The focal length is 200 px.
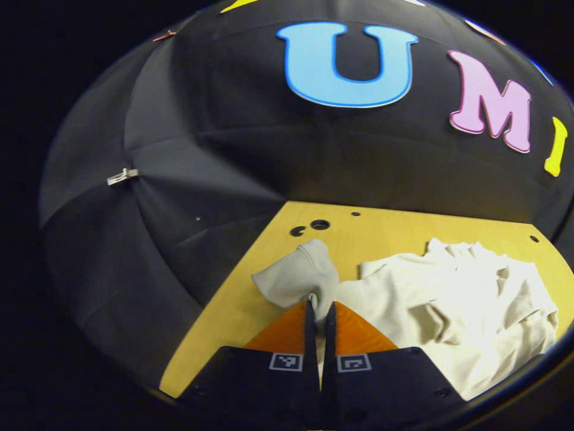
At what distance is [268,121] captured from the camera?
436mm

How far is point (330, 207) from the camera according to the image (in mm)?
599

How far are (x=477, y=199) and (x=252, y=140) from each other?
0.724m

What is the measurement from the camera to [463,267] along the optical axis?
257 millimetres

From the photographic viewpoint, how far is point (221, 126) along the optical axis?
46.7cm

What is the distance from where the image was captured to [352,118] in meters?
0.374

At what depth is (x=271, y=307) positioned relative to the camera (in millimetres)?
278

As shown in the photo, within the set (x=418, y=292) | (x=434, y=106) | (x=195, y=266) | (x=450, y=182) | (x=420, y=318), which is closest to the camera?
(x=420, y=318)

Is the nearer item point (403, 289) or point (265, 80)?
point (403, 289)

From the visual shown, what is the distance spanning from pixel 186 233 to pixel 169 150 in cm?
29.4

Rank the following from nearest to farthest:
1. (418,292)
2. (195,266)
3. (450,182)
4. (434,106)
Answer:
(418,292) → (434,106) → (450,182) → (195,266)

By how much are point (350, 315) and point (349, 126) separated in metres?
0.442

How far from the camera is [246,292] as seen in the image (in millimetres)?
315

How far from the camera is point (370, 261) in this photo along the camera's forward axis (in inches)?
13.69

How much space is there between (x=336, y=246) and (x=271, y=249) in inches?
5.79

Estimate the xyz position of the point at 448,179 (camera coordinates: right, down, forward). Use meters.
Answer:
(0.449, -0.122, 0.392)

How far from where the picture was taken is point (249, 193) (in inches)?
23.83

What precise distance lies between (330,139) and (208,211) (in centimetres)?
43.5

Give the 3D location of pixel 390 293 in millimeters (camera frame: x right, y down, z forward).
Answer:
(164, 146, 255)

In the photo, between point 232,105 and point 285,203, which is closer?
point 232,105

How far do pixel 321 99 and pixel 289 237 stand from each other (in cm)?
38.0

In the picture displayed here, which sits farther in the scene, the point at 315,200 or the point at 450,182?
the point at 315,200

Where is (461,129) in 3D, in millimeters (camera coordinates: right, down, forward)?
(418, -259, 279)
